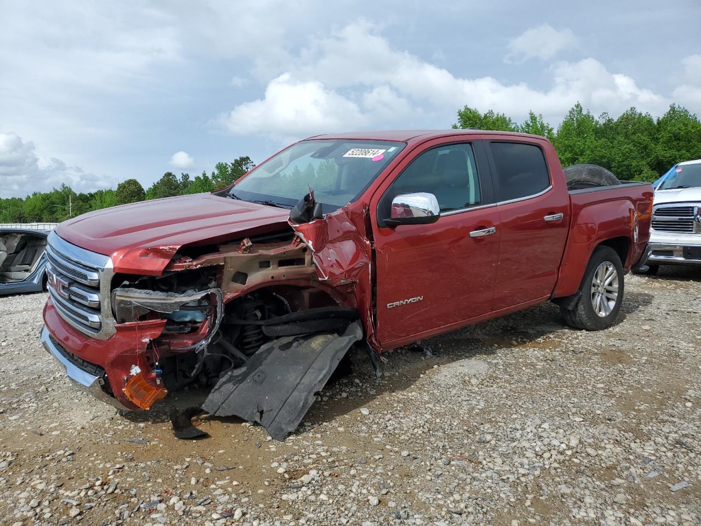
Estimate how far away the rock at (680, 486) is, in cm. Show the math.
Edge pixels: (670, 490), (689, 483)
Physical size ~ 11.4 cm
Apparent size = sqrt((689 - 670)**2 + (490 - 483)**2) = 20 px
Focal length ~ 560 px
Distance = focal length * physical size / apparent size = 560 * 11.4 / 20 = 319.2 cm
